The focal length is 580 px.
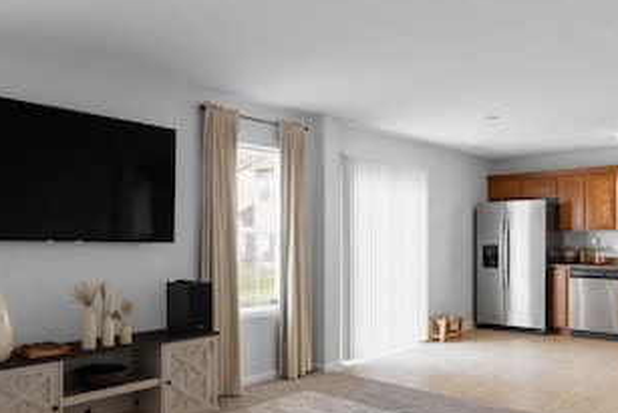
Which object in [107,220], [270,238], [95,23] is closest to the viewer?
[95,23]

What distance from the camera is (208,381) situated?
4.09 meters

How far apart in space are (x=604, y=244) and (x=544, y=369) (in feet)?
10.2

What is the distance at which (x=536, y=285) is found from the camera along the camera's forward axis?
26.0 ft

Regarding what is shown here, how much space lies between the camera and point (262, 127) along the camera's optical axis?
5.29 m

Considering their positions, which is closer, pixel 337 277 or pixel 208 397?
pixel 208 397

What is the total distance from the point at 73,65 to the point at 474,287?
257 inches

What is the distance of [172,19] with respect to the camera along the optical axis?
330cm

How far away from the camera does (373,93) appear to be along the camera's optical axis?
498 centimetres

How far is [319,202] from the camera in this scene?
5.76 metres

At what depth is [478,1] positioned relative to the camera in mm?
3102

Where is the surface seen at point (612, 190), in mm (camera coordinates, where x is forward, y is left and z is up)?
(7838, -4017, 200)

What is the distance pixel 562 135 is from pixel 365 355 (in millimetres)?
3495

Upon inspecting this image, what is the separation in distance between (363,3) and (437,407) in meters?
3.02

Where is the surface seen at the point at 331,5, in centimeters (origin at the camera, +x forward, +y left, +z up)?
(312, -11, 107)

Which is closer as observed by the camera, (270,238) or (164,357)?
(164,357)

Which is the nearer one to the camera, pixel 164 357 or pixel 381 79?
pixel 164 357

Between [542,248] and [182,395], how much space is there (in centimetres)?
570

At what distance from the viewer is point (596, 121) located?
242 inches

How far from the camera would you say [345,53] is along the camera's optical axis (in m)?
3.92

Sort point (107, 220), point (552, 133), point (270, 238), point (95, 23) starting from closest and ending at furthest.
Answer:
point (95, 23), point (107, 220), point (270, 238), point (552, 133)

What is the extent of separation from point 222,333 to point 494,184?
5646mm

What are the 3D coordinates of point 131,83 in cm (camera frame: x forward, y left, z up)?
(426, 132, 91)
